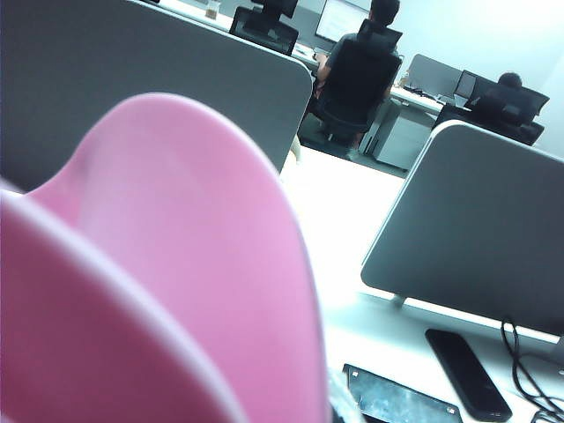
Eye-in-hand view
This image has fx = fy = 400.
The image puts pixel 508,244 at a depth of 69.3 cm.
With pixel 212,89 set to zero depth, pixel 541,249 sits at 15.7 cm.
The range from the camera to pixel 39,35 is 49.6 cm.
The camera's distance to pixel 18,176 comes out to 58.2 cm.
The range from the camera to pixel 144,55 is 51.7 cm.
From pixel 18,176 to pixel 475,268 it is 74.9 cm.
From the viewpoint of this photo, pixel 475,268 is 71.5 cm away.
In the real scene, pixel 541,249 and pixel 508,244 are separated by 6.5 cm, point to point.
